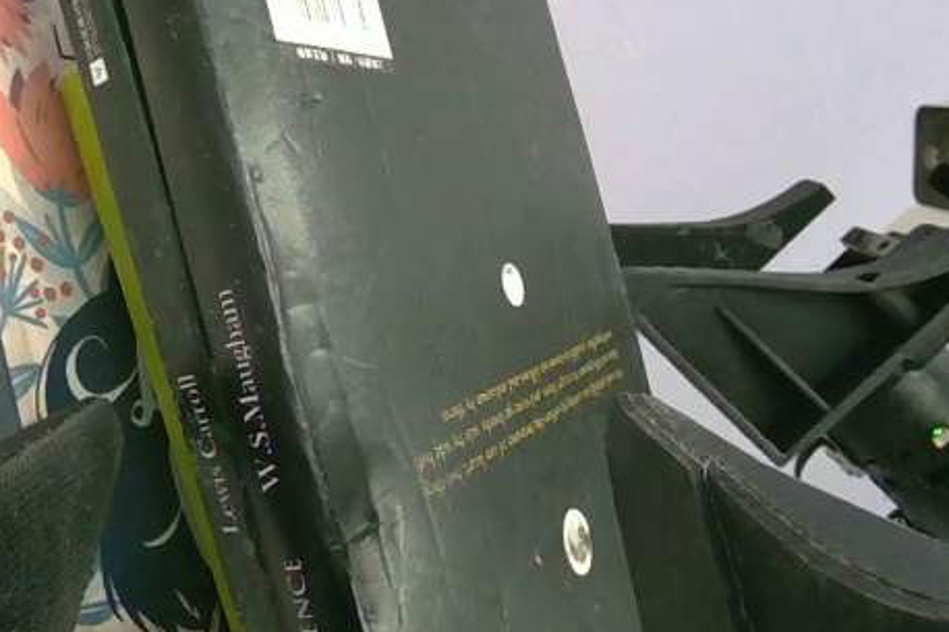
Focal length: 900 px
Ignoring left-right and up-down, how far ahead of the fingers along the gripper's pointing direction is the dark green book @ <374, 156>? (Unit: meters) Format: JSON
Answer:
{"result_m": 0.044}
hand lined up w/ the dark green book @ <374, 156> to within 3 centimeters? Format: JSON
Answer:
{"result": true}
